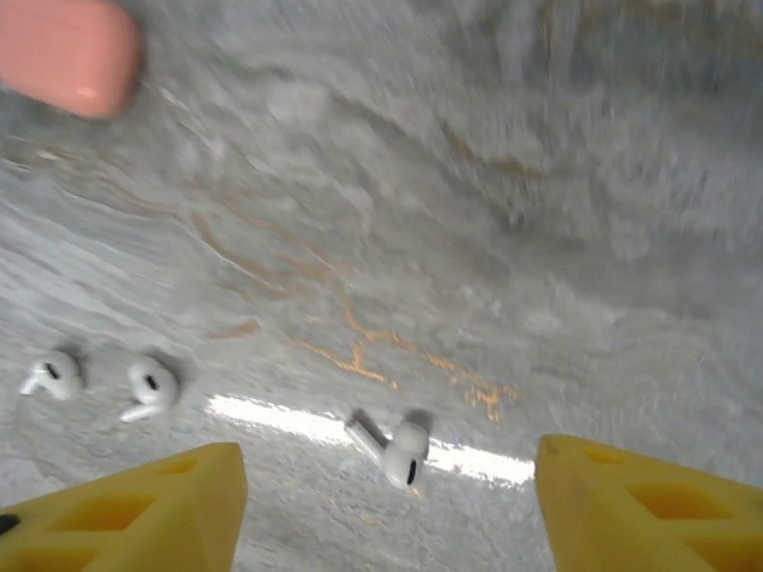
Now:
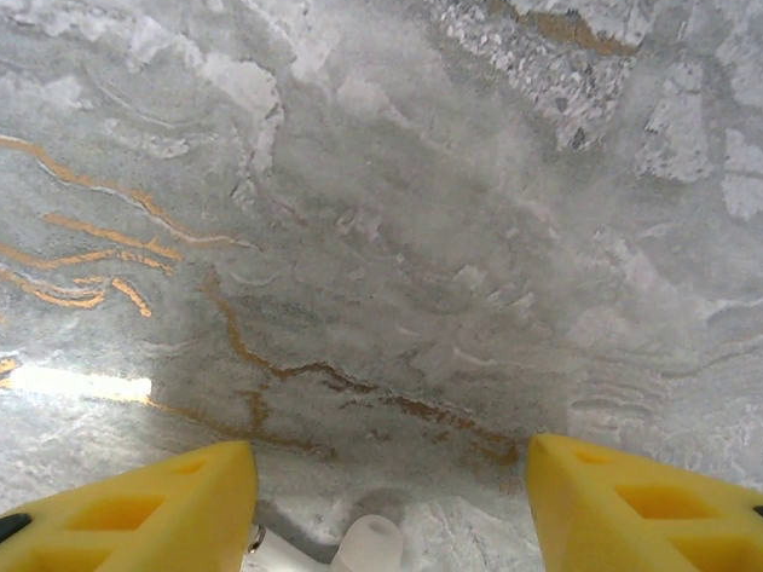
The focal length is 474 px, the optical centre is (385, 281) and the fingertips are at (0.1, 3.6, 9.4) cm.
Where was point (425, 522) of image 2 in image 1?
[444, 433]
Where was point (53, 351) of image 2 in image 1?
[270, 317]
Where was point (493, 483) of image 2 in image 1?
[484, 413]
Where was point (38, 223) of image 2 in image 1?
[269, 256]
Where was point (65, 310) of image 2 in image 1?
[278, 299]
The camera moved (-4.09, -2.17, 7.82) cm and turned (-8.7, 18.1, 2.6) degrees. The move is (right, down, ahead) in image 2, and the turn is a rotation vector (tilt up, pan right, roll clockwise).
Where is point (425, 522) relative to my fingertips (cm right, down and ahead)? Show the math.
Same point in image 1: (444, 433)
Lens distortion: small
With the camera's turn undone = (444, 433) rotated by (8.7, -18.1, -2.6) degrees = (298, 358)
Shift in y = 358 - 522 = -164 px
Pixels from centre = 358 - 281 = 77 px
Depth = (focal length * move down - pixels from centre * move ahead) / shift = (474 * (-2.17) - 77 * 7.82) / (-164) = (-1028.58 - 602.14) / (-164) = -1630.72 / (-164) = 9.9 cm
Right of the camera = (x - centre x) * depth / focal length = (425 - 385) * 9.9 / 474 = 0.8 cm
Down from the camera = (y - centre y) * depth / focal length = (522 - 281) * 9.9 / 474 = 5.0 cm
From the fingertips = (right, down, depth) - fingertips = (0.8, 5.0, 9.9) - (0.1, 3.6, 9.4) = (0.7, 1.4, 0.5) cm
Would the fingertips close on that exact spot? maybe
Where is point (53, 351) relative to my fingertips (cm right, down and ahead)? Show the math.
Same point in image 1: (270, 317)
Lens distortion: small
With the camera's turn undone = (270, 317) rotated by (8.7, -18.1, -2.6) degrees = (92, 254)
Shift in y = 254 - 351 = -97 px
Pixels from centre = 254 - 281 = -27 px
Depth = (focal length * move down - pixels from centre * move ahead) / shift = (474 * (-2.17) - (-27) * 7.82) / (-97) = (-1028.58 - (-211.14)) / (-97) = -817.44 / (-97) = 8.4 cm
Right of the camera = (x - centre x) * depth / focal length = (53 - 385) * 8.4 / 474 = -5.9 cm
Down from the camera = (y - centre y) * depth / focal length = (351 - 281) * 8.4 / 474 = 1.2 cm
From the fingertips = (right, down, depth) - fingertips = (-5.9, 1.2, 8.4) - (0.1, 3.6, 9.4) = (-6.0, -2.4, -1.0) cm
Would the fingertips close on that exact spot? no
